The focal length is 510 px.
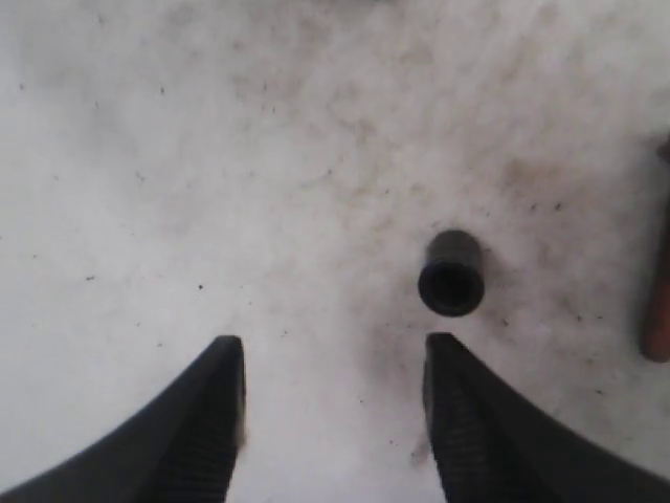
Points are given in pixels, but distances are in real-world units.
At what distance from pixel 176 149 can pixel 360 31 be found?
0.256ft

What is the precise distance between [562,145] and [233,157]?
0.109 m

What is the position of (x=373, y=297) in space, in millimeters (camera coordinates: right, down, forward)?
(13, 25, 182)

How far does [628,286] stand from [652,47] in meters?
0.072

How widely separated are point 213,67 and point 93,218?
0.253 feet

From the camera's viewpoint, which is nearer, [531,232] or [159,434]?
[159,434]

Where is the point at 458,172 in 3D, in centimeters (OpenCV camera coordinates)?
(4.0, -1.8, 16.8)

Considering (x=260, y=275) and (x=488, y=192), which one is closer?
(x=488, y=192)

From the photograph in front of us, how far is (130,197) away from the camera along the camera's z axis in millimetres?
196

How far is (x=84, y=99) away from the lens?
19.2cm

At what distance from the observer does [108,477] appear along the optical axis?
64 mm

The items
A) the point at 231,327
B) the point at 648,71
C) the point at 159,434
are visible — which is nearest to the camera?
the point at 159,434

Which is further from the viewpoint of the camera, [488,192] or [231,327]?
[231,327]

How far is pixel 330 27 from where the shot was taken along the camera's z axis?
0.168 meters

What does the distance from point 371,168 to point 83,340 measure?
0.462ft

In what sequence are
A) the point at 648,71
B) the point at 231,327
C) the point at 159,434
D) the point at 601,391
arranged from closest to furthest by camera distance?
the point at 159,434 → the point at 648,71 → the point at 601,391 → the point at 231,327

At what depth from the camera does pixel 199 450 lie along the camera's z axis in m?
0.082

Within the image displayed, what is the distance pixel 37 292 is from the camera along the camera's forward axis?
0.705 ft

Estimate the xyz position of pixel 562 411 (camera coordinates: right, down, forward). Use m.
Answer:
(0.077, 0.062, 0.175)

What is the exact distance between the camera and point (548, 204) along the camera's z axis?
16.3 cm

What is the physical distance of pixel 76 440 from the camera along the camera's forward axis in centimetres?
22.7

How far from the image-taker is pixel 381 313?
0.601ft

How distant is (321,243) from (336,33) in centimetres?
7.1
